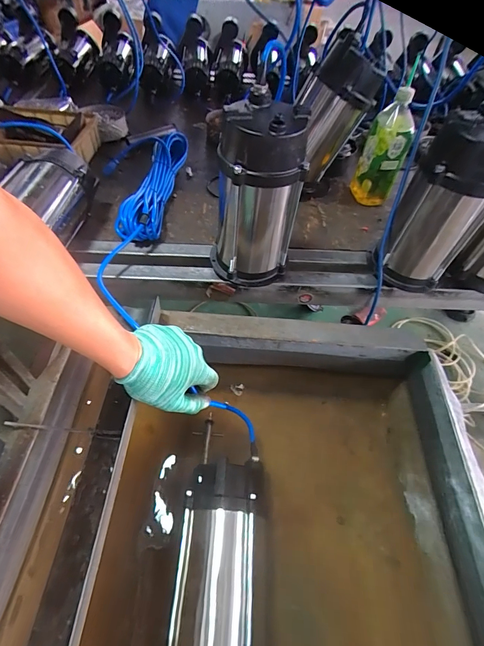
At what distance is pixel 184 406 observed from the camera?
428 millimetres

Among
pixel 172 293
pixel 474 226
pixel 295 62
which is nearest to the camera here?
pixel 474 226

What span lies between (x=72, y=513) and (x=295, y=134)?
0.509 m

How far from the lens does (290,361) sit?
581 millimetres

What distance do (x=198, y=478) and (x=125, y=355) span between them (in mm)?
243

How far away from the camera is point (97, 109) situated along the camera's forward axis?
0.920m

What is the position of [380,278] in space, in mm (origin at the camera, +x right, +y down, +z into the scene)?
(245, -79, 602)

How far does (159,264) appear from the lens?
24.65 inches

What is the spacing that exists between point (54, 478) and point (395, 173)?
81.6 cm

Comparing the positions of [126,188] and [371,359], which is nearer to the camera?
[371,359]

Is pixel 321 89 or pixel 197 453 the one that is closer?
pixel 197 453

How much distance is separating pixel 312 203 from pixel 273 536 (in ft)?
2.121

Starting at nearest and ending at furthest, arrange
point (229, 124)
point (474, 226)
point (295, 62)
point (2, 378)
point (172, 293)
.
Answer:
point (229, 124) → point (474, 226) → point (172, 293) → point (295, 62) → point (2, 378)

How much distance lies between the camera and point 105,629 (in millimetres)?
424

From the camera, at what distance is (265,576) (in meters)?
0.511

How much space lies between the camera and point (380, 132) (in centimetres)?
64.4

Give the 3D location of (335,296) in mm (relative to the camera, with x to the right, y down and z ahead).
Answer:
(172, -48, 628)

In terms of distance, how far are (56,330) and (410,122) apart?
2.334ft

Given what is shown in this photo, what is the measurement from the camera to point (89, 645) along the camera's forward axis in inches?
16.40

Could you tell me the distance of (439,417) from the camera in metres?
0.482

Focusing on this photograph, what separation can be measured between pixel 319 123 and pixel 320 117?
0.013 metres

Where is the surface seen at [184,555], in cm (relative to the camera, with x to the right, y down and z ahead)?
(-7.7, 31.1, 45.3)

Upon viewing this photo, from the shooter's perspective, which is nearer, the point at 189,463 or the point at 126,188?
the point at 189,463
